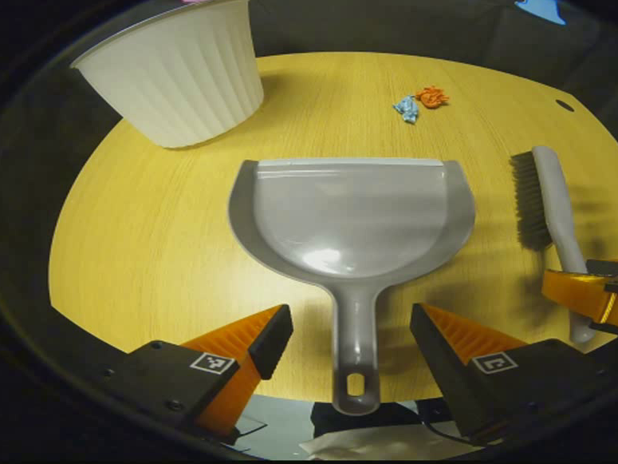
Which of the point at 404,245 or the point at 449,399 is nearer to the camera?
the point at 449,399

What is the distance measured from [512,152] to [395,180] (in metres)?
0.20

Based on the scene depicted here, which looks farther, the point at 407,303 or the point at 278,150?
the point at 278,150

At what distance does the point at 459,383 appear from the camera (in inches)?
2.77

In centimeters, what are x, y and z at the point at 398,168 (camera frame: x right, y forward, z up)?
(9.1, 24.3, 7.5)

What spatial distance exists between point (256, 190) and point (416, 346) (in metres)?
0.23

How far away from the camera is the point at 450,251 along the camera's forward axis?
0.607ft

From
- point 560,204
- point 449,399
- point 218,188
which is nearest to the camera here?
point 449,399

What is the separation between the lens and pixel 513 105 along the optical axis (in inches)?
11.60

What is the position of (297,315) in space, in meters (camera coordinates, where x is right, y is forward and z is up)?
(-0.012, 0.208, -0.080)

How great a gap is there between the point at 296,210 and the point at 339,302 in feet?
0.37

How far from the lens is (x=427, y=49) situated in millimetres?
426

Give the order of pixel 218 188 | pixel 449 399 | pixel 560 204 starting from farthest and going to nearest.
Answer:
pixel 218 188 > pixel 560 204 > pixel 449 399

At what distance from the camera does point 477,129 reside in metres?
0.28

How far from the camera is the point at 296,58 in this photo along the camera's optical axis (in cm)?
40.6

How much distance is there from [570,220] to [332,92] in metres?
0.37

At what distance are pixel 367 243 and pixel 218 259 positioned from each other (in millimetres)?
142

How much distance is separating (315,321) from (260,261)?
2.89 inches

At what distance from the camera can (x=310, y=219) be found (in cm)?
24.4

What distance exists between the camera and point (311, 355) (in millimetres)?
192

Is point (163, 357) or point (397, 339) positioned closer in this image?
point (163, 357)

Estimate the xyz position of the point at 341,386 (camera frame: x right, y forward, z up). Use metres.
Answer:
(0.016, 0.140, -0.118)

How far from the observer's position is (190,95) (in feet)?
0.74
